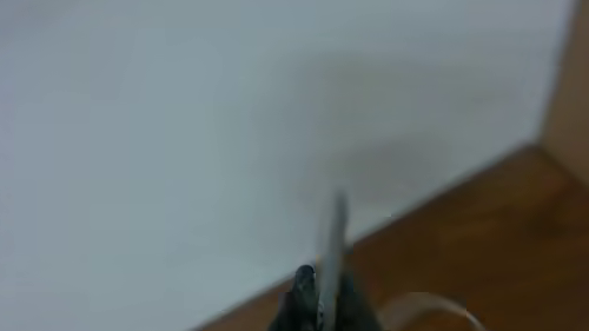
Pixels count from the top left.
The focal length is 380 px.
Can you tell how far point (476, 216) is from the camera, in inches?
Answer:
The z-distance from the camera to point (476, 216) is 16.9 in.
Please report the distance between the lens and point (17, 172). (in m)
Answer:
Seen from the camera, point (17, 172) lies at a depth of 0.248 m.
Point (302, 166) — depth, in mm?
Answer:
The estimated depth of point (302, 166) from the camera is 339 mm.
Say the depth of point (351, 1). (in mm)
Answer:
From the viewpoint of this photo, point (351, 1) is 254 mm away.
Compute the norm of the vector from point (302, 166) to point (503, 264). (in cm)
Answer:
distance from point (302, 166) to point (503, 264) is roughly 24.0 cm
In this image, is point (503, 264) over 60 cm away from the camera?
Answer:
No
